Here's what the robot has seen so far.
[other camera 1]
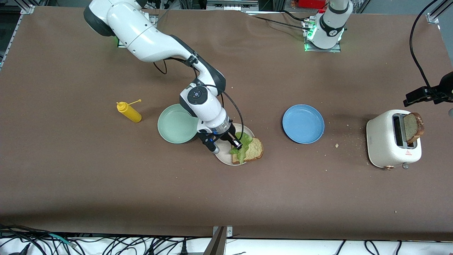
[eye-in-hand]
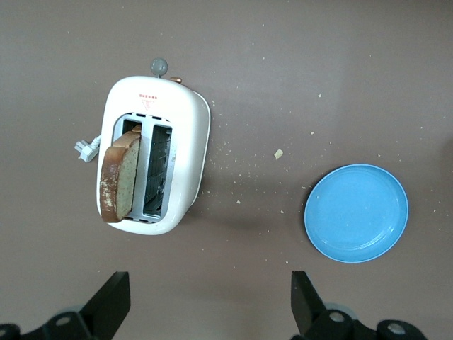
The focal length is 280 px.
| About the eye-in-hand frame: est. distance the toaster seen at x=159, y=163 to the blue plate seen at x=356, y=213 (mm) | 388 |
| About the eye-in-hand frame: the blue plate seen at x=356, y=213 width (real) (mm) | 198 |
